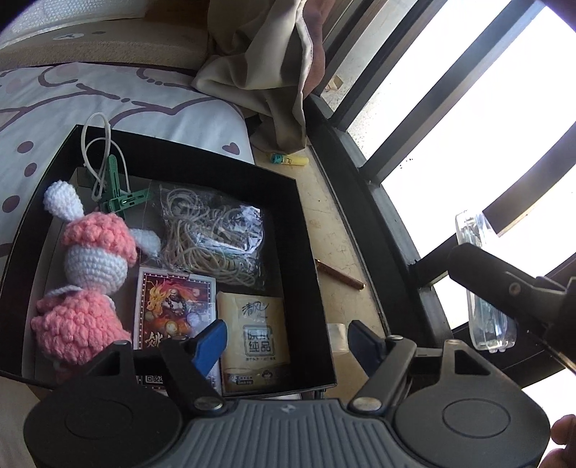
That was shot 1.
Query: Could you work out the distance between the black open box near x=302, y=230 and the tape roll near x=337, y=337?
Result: The black open box near x=302, y=230 and the tape roll near x=337, y=337 sit about 126 mm from each other.
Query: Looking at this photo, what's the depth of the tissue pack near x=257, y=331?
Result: The distance between the lens and the tissue pack near x=257, y=331 is 190 mm.
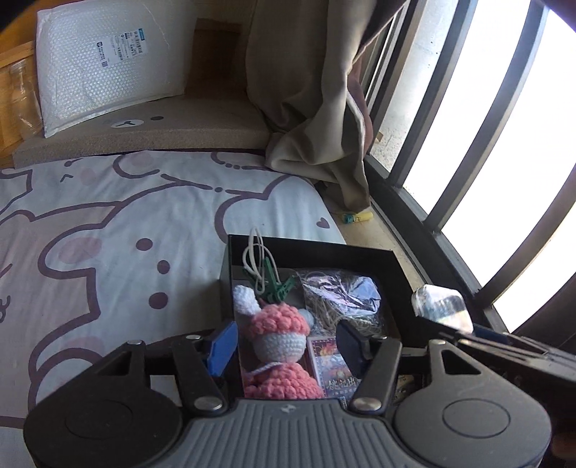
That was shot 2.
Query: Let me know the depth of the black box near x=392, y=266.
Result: From the lens, the black box near x=392, y=266 is about 304 mm away.
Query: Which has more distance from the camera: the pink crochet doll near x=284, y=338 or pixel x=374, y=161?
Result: Of the pair pixel x=374, y=161 and the pink crochet doll near x=284, y=338, the one farther out is pixel x=374, y=161.
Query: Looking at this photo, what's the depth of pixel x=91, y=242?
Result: Along the camera's viewing axis, pixel x=91, y=242 is 268 mm out.
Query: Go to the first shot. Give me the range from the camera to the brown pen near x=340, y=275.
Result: From where the picture was taken, the brown pen near x=340, y=275 is about 362 mm away.
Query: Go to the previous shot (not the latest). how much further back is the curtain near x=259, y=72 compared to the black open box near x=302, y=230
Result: Relative to the black open box near x=302, y=230, the curtain near x=259, y=72 is further back by 116 mm.
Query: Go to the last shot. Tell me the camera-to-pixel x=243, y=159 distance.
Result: In camera coordinates, pixel x=243, y=159 has a depth of 471 mm.
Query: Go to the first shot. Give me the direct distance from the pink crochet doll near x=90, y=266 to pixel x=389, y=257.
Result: Pixel x=389, y=257 lies at a distance from the pink crochet doll near x=90, y=266 of about 272 mm.
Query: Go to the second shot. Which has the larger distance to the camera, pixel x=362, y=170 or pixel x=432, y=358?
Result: Depth comparison of pixel x=362, y=170 and pixel x=432, y=358: the farther is pixel x=362, y=170.
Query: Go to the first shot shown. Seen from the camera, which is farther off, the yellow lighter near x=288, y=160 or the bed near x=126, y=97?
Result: Of the yellow lighter near x=288, y=160 and the bed near x=126, y=97, the camera is farther from the yellow lighter.
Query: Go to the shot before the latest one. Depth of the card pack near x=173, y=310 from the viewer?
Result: The camera is separated from the card pack near x=173, y=310 by 168 mm.
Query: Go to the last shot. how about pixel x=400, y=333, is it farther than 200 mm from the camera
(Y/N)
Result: Y
